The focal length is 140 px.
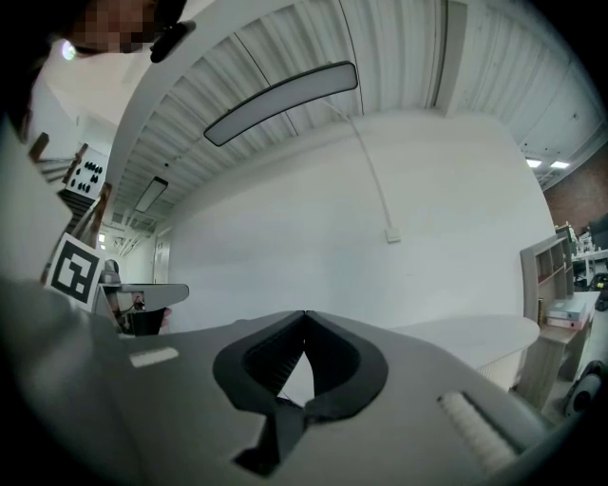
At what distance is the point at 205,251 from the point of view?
1.431 m

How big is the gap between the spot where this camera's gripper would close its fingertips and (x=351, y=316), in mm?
865

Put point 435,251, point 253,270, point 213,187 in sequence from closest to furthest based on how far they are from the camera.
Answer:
point 435,251, point 253,270, point 213,187

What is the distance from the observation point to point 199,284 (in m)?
1.368

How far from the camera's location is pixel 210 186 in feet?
5.615

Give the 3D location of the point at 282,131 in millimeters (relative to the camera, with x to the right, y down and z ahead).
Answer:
(-246, -1135, 1272)

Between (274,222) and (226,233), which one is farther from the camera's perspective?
(226,233)

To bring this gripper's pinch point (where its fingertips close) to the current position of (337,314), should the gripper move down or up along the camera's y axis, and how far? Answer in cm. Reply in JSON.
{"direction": "down", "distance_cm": 42.1}

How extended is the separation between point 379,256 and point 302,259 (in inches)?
20.15

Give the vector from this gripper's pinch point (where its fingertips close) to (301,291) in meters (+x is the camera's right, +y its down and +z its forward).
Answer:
(-0.025, 0.305, 0.846)

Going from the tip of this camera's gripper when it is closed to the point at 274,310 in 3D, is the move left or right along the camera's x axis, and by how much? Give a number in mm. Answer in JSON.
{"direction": "left", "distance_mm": 234}

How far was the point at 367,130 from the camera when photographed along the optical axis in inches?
41.04

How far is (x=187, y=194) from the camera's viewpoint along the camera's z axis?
1.988m

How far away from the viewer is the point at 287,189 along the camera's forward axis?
1188 millimetres

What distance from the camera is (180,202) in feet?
6.670

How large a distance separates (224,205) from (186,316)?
150.1 centimetres

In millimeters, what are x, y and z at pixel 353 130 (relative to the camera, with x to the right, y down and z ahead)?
(437, -1008, 1089)

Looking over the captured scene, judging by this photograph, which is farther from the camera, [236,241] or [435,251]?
[236,241]

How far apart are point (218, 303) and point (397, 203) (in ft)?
5.758

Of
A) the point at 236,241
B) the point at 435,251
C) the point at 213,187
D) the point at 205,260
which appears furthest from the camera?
the point at 213,187

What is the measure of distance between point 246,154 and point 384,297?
6.447 feet

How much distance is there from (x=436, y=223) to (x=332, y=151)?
3.228 feet

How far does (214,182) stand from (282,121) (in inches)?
48.44

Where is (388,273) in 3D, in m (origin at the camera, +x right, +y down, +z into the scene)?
(0.495, 0.205, 0.785)

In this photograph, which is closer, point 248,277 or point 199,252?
point 248,277

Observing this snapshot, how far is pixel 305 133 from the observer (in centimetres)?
128.5

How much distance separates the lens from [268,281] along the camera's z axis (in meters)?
1.062
